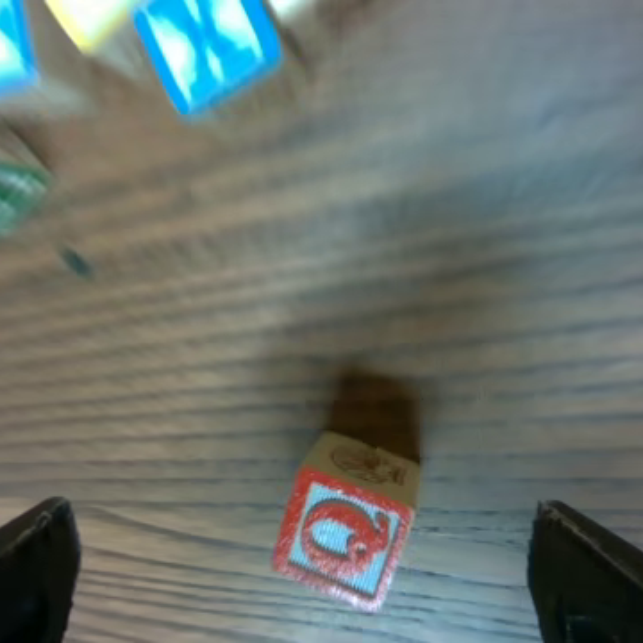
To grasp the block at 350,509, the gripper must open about 1.1 inches.
